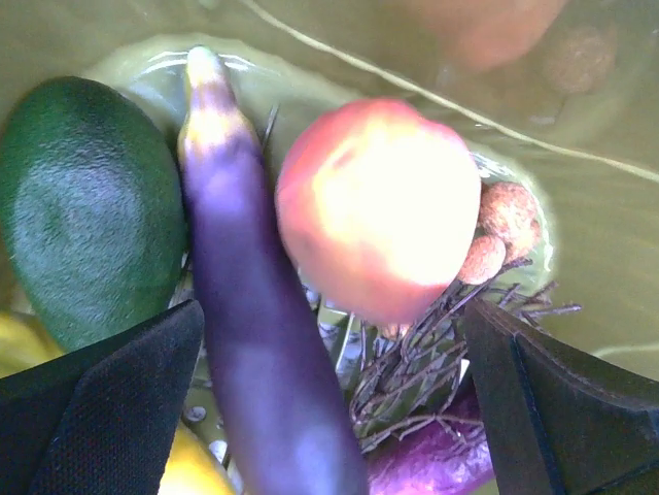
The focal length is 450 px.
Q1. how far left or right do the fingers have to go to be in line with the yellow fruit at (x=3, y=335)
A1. 11.0 cm to the left

